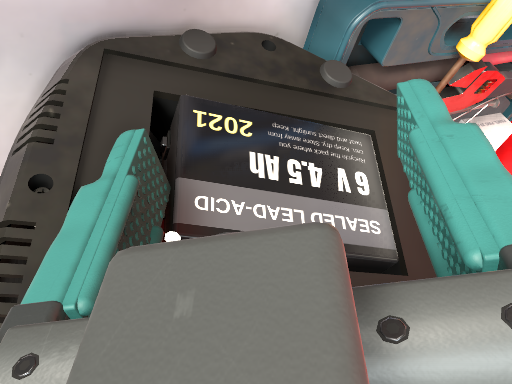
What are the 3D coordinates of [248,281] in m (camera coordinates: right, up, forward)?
(-0.001, -0.010, 0.051)

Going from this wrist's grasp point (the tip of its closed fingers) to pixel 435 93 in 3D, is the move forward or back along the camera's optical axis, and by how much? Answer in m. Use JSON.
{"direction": "back", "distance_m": 0.025}

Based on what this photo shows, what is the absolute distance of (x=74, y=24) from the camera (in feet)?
0.658

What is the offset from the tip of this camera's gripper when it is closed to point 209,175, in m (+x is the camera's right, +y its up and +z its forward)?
(-0.024, -0.012, 0.017)

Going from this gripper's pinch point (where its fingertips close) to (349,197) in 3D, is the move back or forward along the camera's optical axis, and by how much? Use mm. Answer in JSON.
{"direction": "forward", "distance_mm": 38}

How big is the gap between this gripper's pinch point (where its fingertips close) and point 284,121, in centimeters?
5.0

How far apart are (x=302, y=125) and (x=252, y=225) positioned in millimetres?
62

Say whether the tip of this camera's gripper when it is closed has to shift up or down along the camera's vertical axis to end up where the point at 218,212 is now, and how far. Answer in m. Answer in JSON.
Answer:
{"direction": "down", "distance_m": 0.026}

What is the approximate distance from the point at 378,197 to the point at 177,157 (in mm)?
92

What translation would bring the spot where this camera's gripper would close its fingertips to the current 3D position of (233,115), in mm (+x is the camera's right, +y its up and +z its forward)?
(-16, 15, 38)

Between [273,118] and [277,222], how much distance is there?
0.054 meters

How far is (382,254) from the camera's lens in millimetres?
185

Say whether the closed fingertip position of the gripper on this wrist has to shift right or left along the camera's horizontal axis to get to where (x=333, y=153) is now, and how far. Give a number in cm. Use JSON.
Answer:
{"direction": "right", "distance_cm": 3.0}

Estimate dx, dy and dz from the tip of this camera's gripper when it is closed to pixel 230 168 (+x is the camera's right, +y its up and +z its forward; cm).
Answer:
(-1.6, -0.9, 2.3)

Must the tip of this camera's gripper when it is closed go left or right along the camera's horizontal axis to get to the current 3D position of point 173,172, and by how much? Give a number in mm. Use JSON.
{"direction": "left", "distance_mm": 39}

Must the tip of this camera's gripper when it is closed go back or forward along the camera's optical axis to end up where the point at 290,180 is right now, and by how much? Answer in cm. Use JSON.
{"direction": "forward", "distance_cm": 3.1}

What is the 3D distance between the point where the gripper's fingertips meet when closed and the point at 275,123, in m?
0.047

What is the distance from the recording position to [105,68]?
7.41 inches

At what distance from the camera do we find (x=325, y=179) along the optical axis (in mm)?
195

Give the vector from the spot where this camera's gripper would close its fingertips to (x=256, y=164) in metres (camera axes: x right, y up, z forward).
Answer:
(-0.006, -0.007, 0.029)
